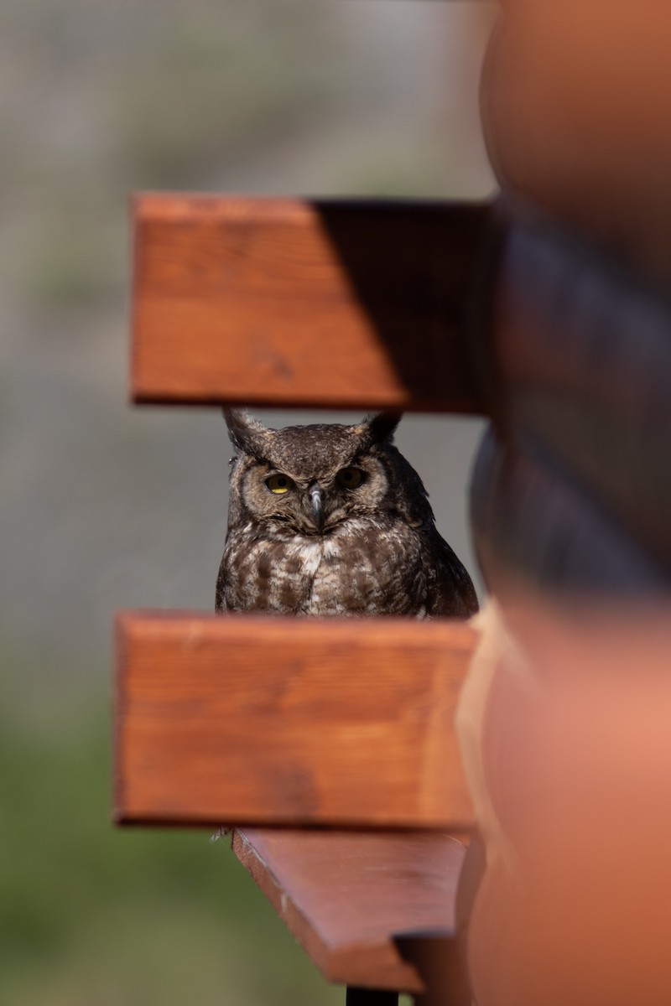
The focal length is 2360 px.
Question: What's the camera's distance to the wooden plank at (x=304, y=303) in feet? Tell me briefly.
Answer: The camera is 5.4 feet from the wooden plank at (x=304, y=303).

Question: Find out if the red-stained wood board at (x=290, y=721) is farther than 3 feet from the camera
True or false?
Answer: true

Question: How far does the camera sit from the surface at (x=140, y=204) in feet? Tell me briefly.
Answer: It's about 5.4 feet away.

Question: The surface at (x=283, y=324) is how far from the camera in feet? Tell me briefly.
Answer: Roughly 5.4 feet from the viewpoint.

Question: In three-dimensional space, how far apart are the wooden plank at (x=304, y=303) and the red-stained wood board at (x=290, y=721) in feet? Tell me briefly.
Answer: approx 1.0 feet

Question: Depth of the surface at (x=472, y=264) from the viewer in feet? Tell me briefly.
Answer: I'd say 5.4 feet.

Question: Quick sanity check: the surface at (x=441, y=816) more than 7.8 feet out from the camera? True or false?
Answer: false

